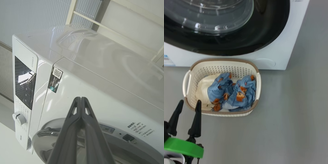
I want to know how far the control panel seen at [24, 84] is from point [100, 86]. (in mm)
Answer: 211 millimeters.
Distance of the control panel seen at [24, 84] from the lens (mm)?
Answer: 307 millimeters.
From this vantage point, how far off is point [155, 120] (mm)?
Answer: 221 millimeters.
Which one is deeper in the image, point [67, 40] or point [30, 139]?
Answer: Point [30, 139].
